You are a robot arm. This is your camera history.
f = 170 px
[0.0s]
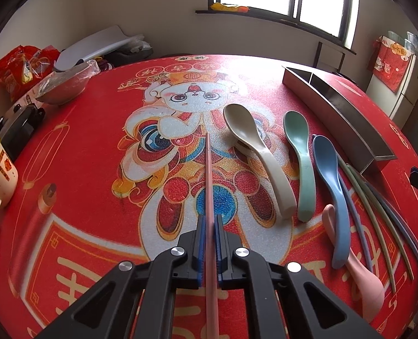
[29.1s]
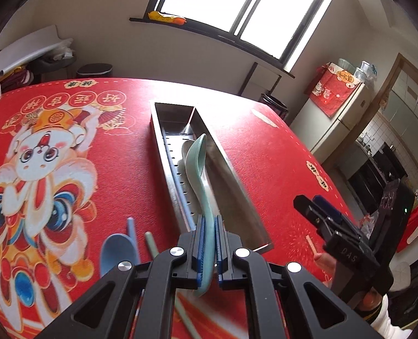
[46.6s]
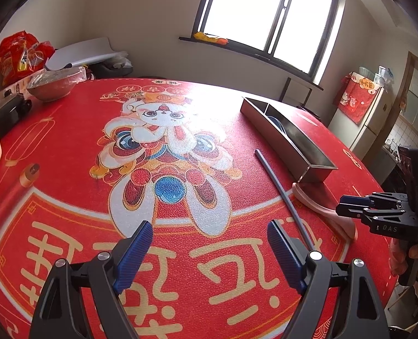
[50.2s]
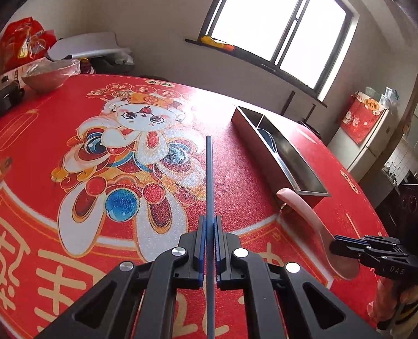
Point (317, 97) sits 148.8 centimeters from the camera.
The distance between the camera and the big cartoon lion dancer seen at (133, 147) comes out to 21.5 centimeters.
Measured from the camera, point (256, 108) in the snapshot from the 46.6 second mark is 35.5 centimeters away.
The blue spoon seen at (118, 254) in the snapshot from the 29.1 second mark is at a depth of 12.5 centimeters.
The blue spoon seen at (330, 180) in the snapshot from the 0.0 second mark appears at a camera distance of 14.2 centimeters.
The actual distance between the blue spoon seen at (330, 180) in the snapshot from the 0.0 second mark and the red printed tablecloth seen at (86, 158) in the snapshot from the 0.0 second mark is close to 28.3 centimeters.
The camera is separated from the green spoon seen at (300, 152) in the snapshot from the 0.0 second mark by 15.8 centimeters.
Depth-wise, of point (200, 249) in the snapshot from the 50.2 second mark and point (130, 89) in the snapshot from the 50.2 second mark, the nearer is point (200, 249) in the snapshot from the 50.2 second mark.
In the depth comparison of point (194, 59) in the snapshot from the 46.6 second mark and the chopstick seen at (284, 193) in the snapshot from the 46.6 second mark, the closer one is the chopstick seen at (284, 193) in the snapshot from the 46.6 second mark.
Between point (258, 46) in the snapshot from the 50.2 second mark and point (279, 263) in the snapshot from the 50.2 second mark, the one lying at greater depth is point (258, 46) in the snapshot from the 50.2 second mark.
